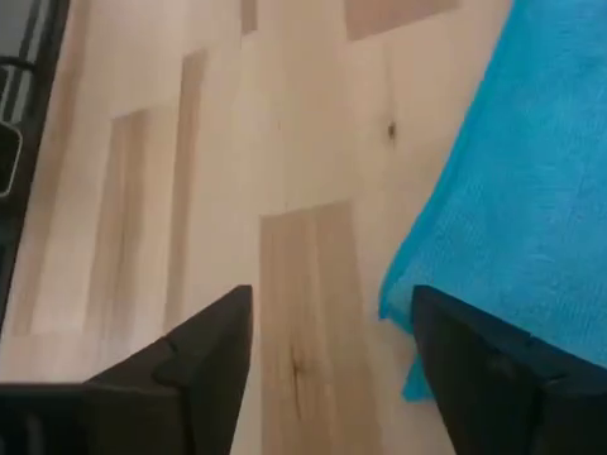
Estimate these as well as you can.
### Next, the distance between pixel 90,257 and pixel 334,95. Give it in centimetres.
About 13.3 centimeters.

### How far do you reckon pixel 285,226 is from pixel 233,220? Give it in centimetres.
Roughly 2.4 centimeters in a straight line.

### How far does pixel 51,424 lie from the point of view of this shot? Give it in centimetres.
It's roughly 3.6 centimeters from the lens.

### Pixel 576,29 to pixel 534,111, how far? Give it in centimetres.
3.2 centimeters

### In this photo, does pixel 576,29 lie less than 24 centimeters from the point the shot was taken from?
yes

